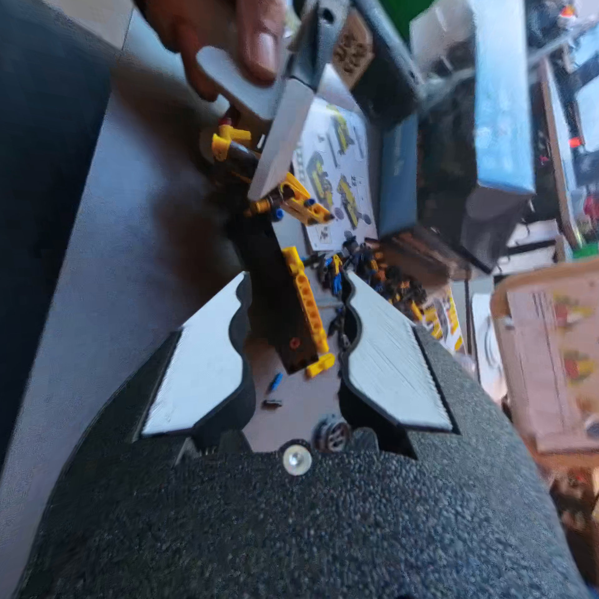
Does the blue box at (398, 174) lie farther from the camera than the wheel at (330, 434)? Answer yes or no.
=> yes
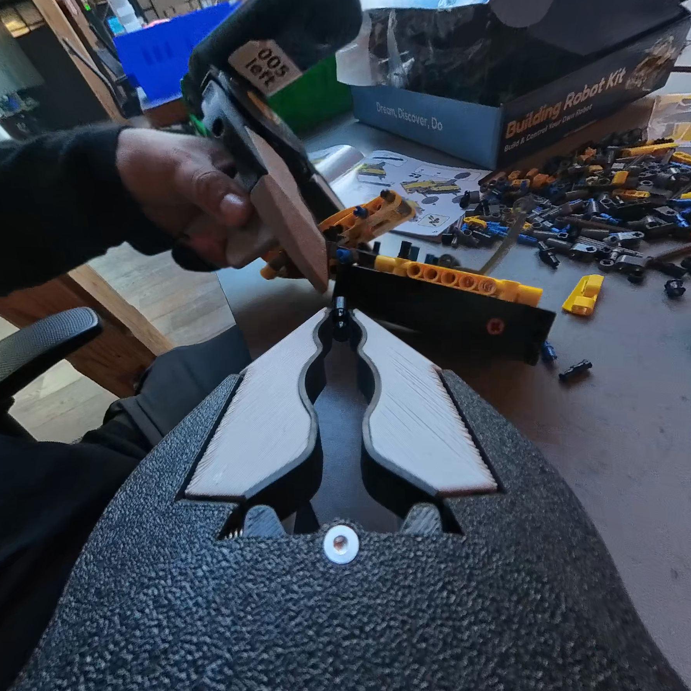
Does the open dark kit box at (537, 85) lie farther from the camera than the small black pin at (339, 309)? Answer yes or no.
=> yes
